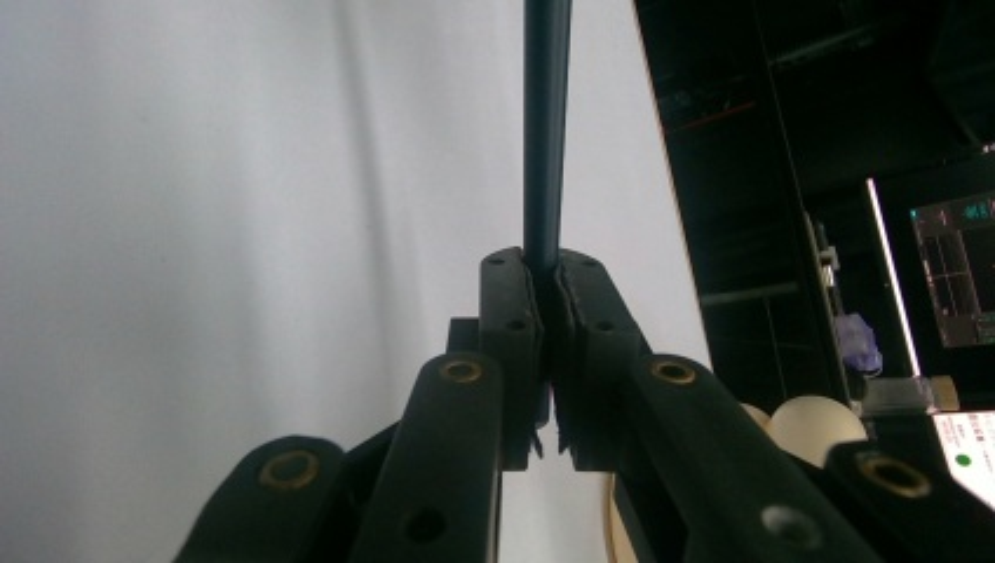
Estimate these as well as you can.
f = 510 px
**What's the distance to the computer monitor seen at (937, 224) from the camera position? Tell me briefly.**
Estimated at 130.6 cm.

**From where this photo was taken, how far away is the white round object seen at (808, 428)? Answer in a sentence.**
It's about 19.1 cm away.

